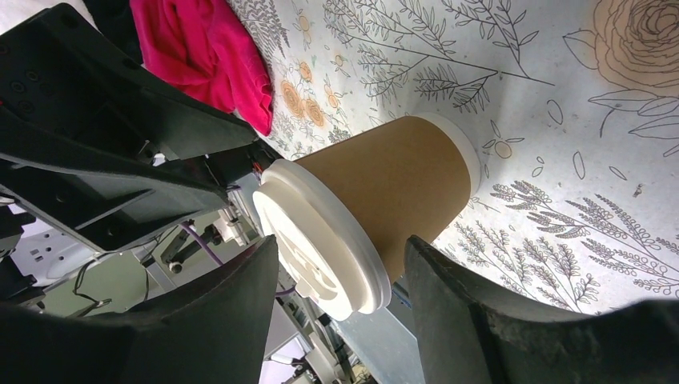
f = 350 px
How far into the scene is the round white lid @ (328, 258), counting from the camera? Reply in plain English.

I'd estimate 5.4 inches.

Is the tan paper cup @ (380, 188) to your left, gripper-wise?

No

If I wanted my jaws lined up with the round white lid @ (328, 258), how far would I slide sideways? Reply in plain English.

0.2 inches left, roughly.

